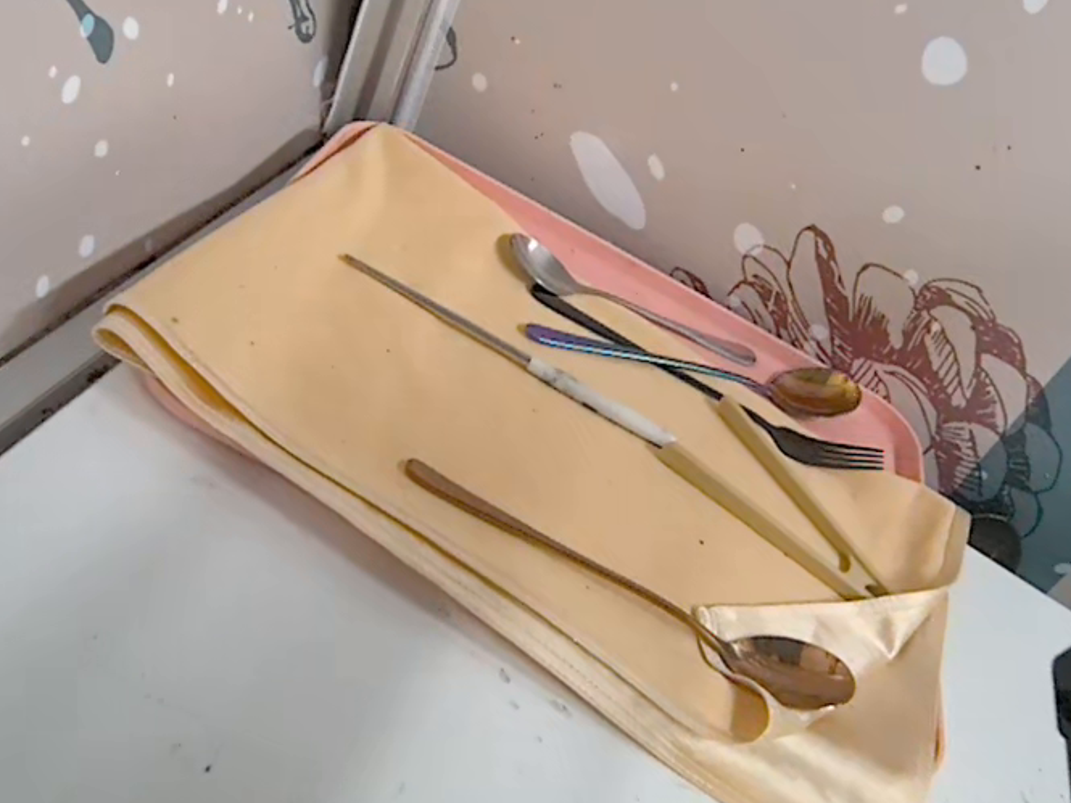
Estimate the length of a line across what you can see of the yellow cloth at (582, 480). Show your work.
Real span: about 39.1 cm
Edges: (216, 232), (941, 724)
Span in the image = sqrt((941 - 216)^2 + (724 - 232)^2) = 876 px
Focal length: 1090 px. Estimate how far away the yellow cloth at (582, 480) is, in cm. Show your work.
Distance from the camera = focal length * real span / span in the image = 1090 * 39.1 / 876 = 48.7 cm
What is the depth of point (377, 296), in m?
0.54
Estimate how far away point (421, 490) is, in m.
0.47
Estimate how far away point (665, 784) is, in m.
0.42
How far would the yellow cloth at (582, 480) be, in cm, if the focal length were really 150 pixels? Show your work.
Distance from the camera = focal length * real span / span in the image = 150 * 39.1 / 876 = 6.7 cm
